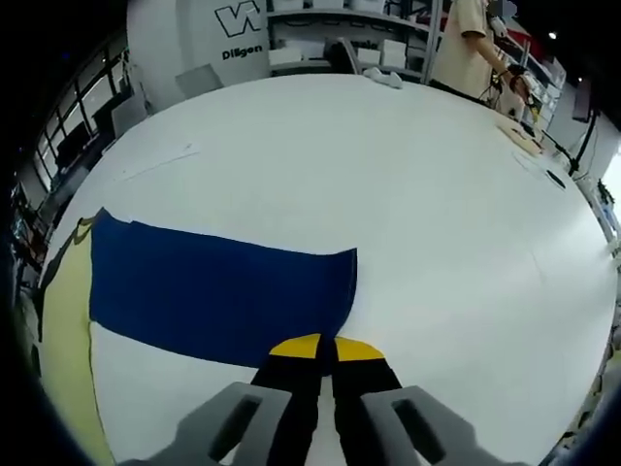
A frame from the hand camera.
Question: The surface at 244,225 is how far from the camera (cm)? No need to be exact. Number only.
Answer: 18

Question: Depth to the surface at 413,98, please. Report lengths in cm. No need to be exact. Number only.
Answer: 45

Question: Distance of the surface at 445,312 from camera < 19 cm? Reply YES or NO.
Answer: YES

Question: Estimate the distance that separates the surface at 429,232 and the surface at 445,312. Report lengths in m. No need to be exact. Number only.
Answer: 0.08

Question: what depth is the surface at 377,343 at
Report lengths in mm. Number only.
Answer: 123

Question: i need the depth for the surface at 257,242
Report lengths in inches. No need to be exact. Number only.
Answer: 7

